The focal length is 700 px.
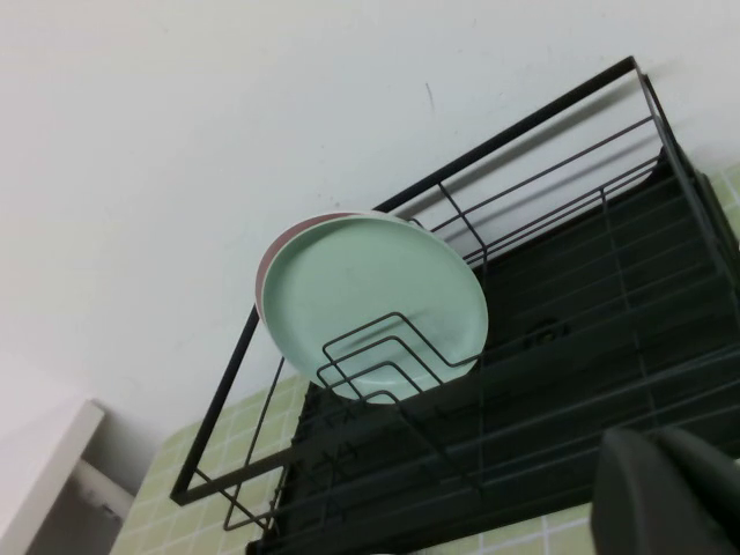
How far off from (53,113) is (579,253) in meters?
0.538

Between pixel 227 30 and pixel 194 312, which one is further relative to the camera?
pixel 194 312

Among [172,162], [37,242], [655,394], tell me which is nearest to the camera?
[655,394]

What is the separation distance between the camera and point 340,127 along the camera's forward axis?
2.211ft

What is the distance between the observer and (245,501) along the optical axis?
70.2 centimetres

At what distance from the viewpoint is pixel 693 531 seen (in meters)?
0.085

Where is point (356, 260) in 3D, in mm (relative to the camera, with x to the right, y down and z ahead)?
(-9, -26, 565)

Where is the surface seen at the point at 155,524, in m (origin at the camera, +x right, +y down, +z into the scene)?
(-0.232, 0.254, 0.776)

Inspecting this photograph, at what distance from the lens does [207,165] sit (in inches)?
28.64

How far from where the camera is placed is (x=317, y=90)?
655mm

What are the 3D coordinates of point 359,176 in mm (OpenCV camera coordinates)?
(-8, -118, 703)

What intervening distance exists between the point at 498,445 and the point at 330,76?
361 millimetres

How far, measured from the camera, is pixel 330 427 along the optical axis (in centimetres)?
67.1

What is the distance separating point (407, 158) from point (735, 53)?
289 millimetres

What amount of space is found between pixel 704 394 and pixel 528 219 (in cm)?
30.8

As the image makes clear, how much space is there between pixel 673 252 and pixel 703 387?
0.150 m

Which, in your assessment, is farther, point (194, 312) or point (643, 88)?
point (194, 312)

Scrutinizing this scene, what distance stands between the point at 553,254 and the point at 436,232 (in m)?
0.125

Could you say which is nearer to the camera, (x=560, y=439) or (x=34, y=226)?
(x=560, y=439)

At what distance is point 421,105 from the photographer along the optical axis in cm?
64.7

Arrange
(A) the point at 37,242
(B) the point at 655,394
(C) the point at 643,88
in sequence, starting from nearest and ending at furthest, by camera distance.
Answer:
1. (B) the point at 655,394
2. (C) the point at 643,88
3. (A) the point at 37,242

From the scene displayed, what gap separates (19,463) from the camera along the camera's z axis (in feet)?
3.212

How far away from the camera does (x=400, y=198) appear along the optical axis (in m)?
0.691
